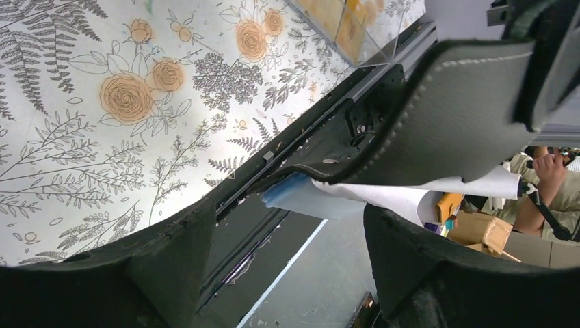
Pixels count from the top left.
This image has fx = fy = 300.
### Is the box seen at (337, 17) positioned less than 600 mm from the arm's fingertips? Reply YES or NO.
YES

